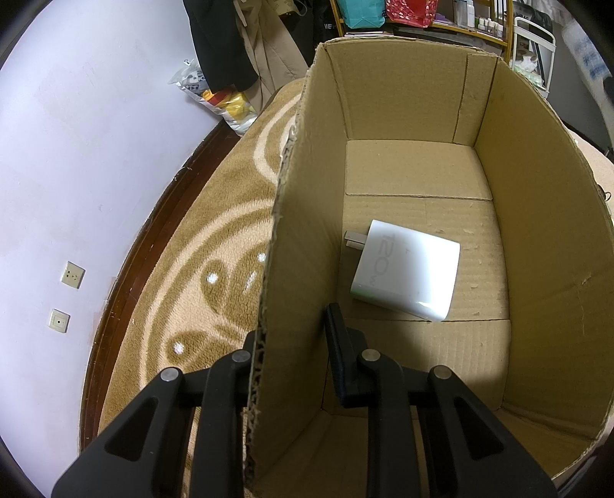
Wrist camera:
[INFO] distance pixel (243, 235) to pixel (179, 69) (centimeters): 94.6
[INFO] farther object (pixel (136, 285) | pixel (101, 254)): pixel (136, 285)
[INFO] depth of pixel (365, 156) (centimeters): 20.1
[INFO] pixel (179, 69) camera distance (centimeters): 65.0
[INFO] nearer the camera, pixel (230, 84) or pixel (243, 235): pixel (243, 235)
[INFO] estimated depth of pixel (189, 237) (centimeters): 24.5
